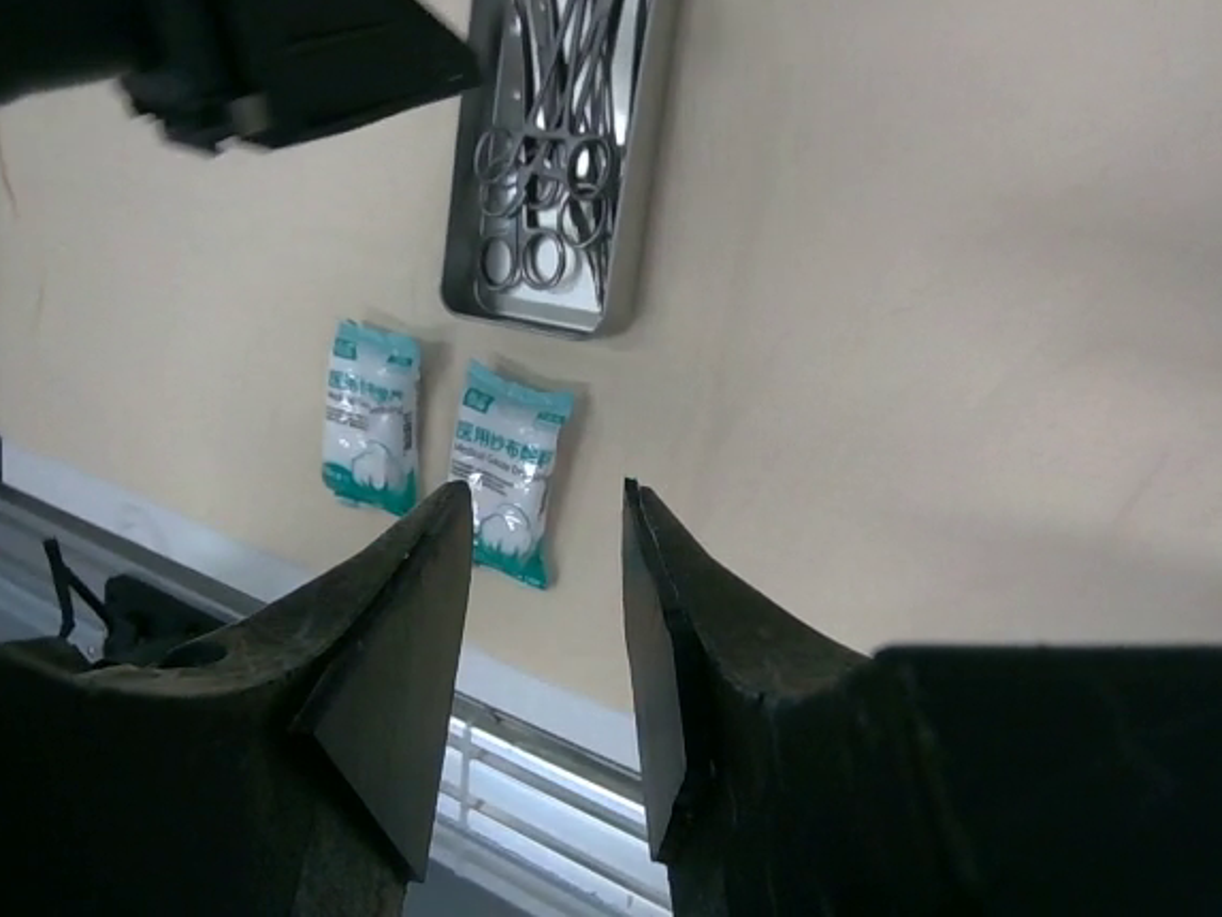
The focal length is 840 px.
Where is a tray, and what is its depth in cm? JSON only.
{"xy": [634, 65], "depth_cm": 35.7}
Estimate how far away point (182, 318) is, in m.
0.520
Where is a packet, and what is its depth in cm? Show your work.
Location: (510, 425)
Opposite edges: (493, 568), (518, 384)
Apparent span = √((518 − 493)² + (568 − 384)²) = 186 px
Real span ≈ 8.9 cm
Depth = focal length × real span / apparent span = 840 × 8.9 / 186 = 40.2 cm
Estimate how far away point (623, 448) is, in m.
0.382
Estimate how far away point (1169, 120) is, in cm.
27.4
